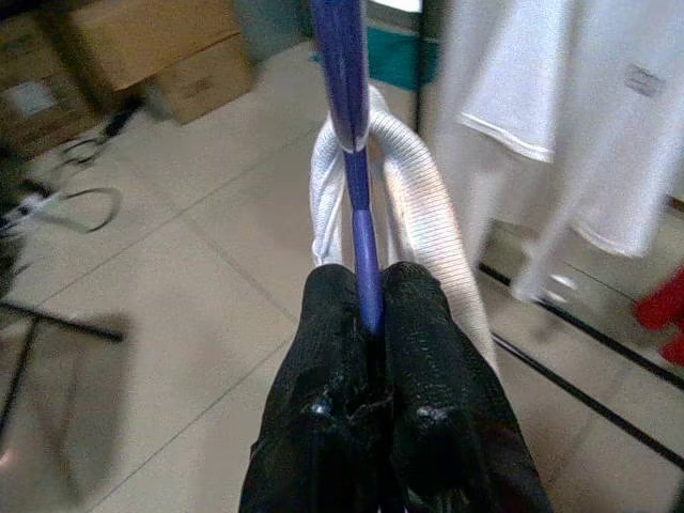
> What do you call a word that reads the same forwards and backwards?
A palindrome
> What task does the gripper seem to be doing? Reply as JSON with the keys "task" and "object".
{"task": "holding up a hanger with a garment on it, near a clothes rack", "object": "purple hanger with a white garment"}
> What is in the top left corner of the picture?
There are brown cardboard boxes in the top left corner.
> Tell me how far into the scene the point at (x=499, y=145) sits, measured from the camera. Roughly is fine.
53 cm.
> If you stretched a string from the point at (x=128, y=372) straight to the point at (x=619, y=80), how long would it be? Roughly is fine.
103 cm.
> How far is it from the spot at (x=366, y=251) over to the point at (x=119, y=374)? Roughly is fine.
107 cm.
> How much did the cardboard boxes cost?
I can't tell from the photo what the cardboard boxes cost.
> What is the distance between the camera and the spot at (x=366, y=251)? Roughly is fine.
9 cm.
